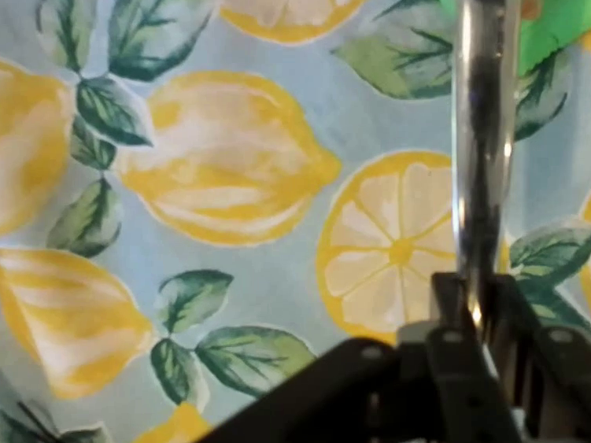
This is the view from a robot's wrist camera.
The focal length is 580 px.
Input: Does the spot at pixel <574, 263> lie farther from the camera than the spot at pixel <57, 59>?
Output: No.
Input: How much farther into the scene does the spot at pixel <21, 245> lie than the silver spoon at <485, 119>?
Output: My estimate is 0.096 metres.
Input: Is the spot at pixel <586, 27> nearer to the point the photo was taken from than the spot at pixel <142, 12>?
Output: Yes.
